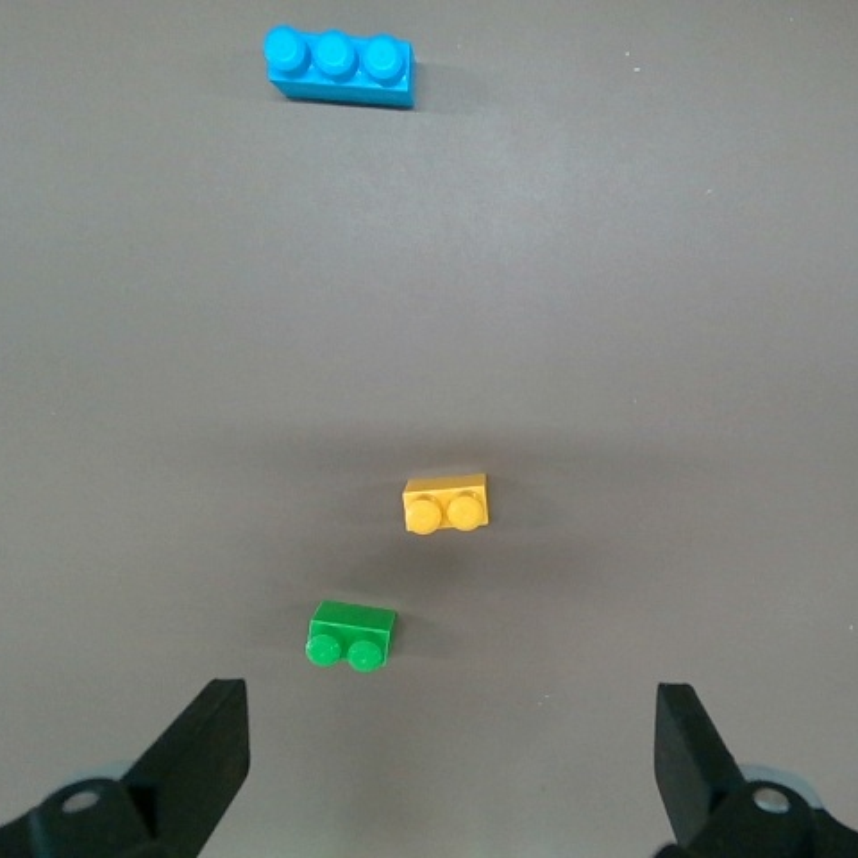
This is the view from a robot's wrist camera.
Q: need to line the fingers up with the blue three-stud brick at pixel <338, 68>, which way, left or right?
A: left
Q: need to line the fingers up with the green brick at pixel <354, 637>, which way, left or right?
A: left
Q: How far should I advance the hand so its fingertips are level with the blue three-stud brick at pixel <338, 68>?
A: 30.9 centimeters
